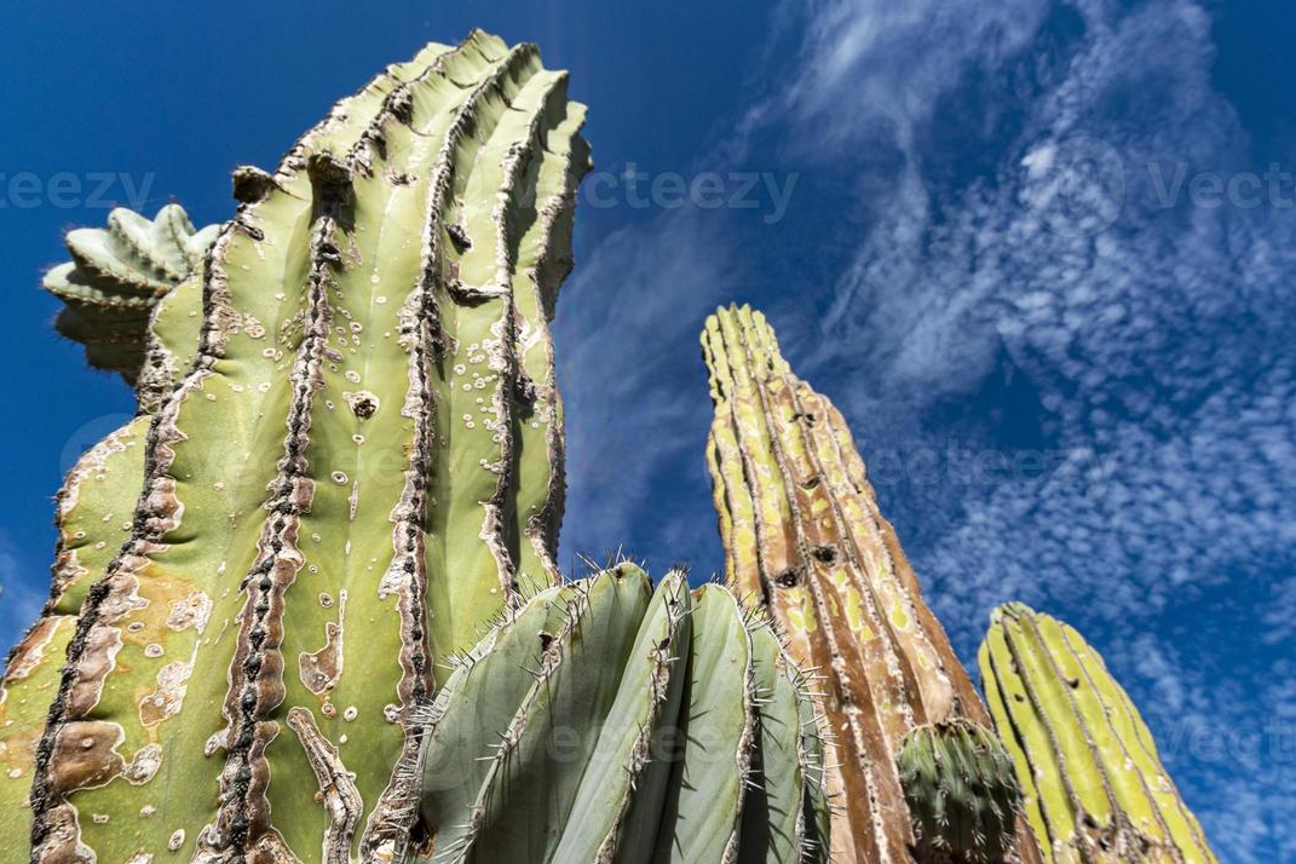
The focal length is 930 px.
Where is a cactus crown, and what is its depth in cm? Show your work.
Position in the image: (961, 790)
Opposite edges: (931, 726), (992, 860)
Size in the image = sqrt((992 - 931)**2 + (860 - 726)**2) = 147 px
Actual size ~ 22.0 cm
Distance = focal length * actual size / size in the image = 930 * 22.0 / 147 = 139.2 cm
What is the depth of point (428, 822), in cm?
75.8
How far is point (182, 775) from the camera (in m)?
0.906
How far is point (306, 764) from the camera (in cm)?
92.0
